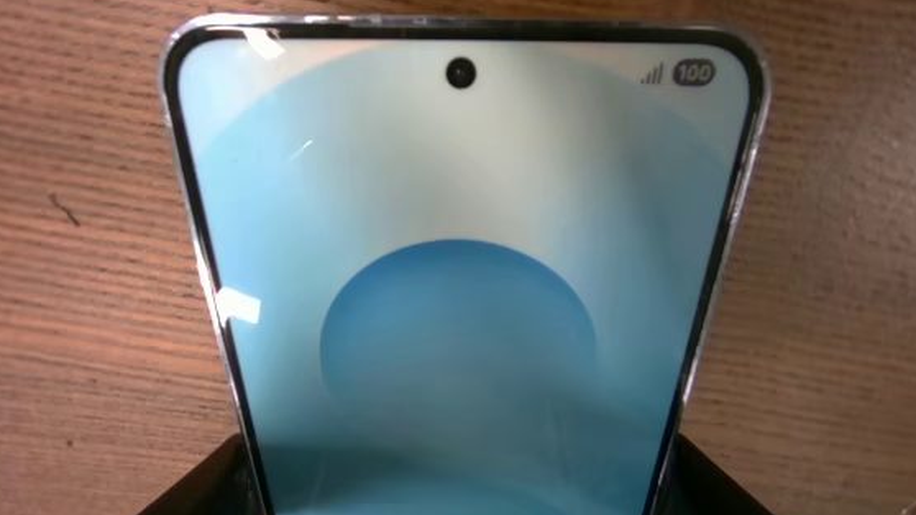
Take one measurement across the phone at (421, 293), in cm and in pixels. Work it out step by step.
Real size ≈ 6.9 cm
Opposite edges: (205, 291), (712, 296)
Apparent size = √((712 - 205)² + (296 - 291)²) = 507 px
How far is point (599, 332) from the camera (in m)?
0.073
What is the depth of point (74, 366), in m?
0.115
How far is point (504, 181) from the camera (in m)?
0.064
